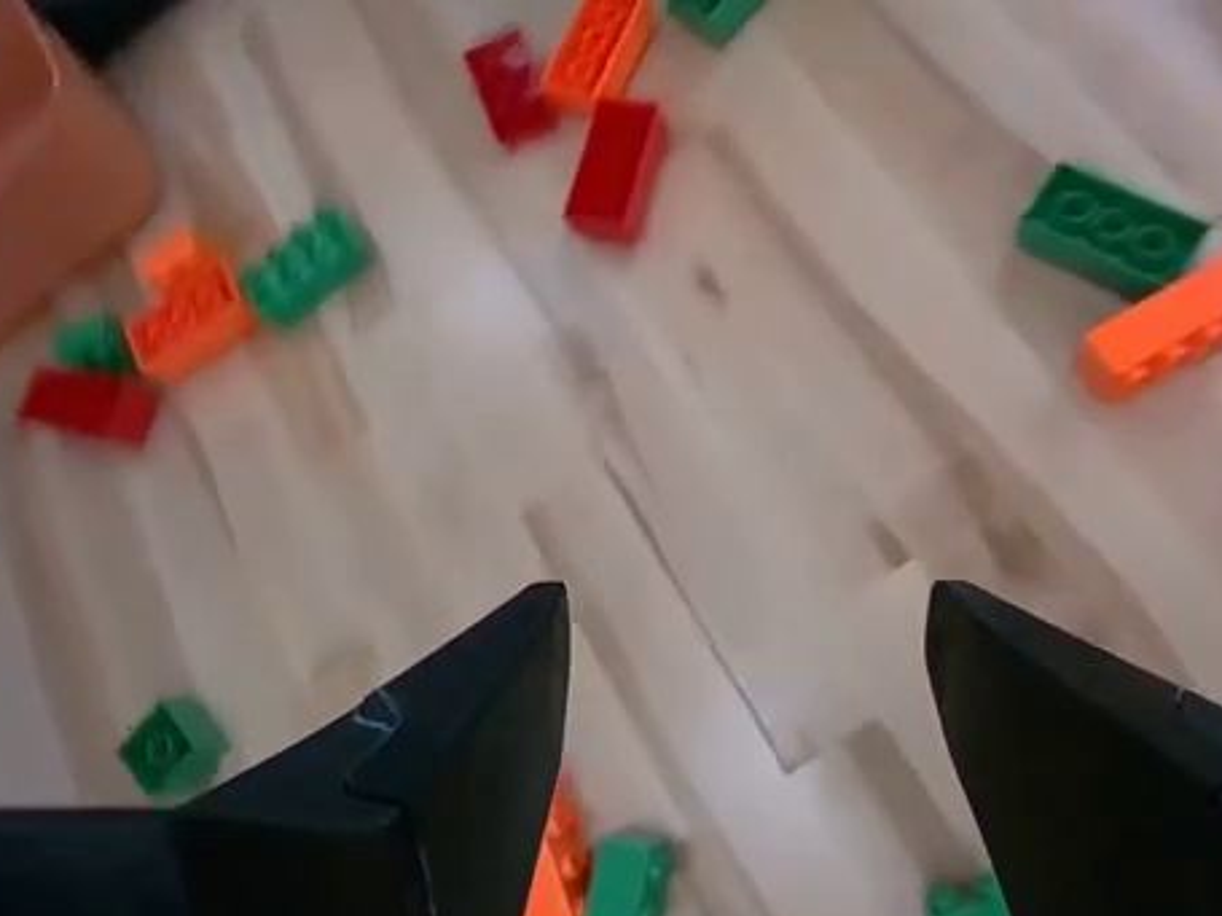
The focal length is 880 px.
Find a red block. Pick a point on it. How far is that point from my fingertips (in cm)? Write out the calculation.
Where the fingertips would meet: pixel (771, 625), depth ≈ 10.9 cm
Red block: pixel (627, 130), depth ≈ 40.5 cm
Forward = object depth − fingertip depth = 40.5 − 10.9 = 29.6 cm
Right of the fingertips ≈ -3.8 cm
Down from the fingertips ≈ -17.9 cm
Straight-line distance = √(forward² + right² + down²) = √(29.6² + (-3.8)² + (-17.9)²) = 34.8 cm
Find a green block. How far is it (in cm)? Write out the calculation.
Location: (1094, 226)
Edge pixels: (1035, 200), (1185, 268)
Size in the image = √((1185 − 1035)² + (268 − 200)²) = 165 px
Physical size ≈ 6.3 cm
Depth = focal length × physical size ÷ size in the image = 880 × 6.3 ÷ 165 = 33.6 cm
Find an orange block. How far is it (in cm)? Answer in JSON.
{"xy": [1188, 321], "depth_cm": 31.4}
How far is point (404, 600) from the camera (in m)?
0.396
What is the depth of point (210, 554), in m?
0.427
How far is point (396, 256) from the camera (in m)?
0.447
